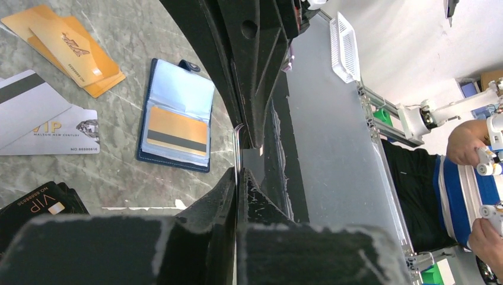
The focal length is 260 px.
[request] If the arm must grab whichever item is horizontally nearer the left edge of the image, which does it take, the silver-white card at (67, 136) or the tucked gold card at (177, 133)?
[reply] the silver-white card
[request] Which way do you tap the orange-gold card at (88, 65), left or right in this view, to open the gap between it and the tucked gold card at (177, 133)?
[reply] left
[request] Which side of the silver-white card at (67, 136) would you tap to send it away from the middle of the picture, left or right?
[reply] right
[request] If each object's y is its pixel distance from the top edge of the image, which is farther from zero, the tucked gold card at (177, 133) or the orange-gold card at (88, 65)?
[reply] the tucked gold card
[request] Which half of a mirrored copy of this photo contains the orange-gold card at (88, 65), right or left?
[reply] right
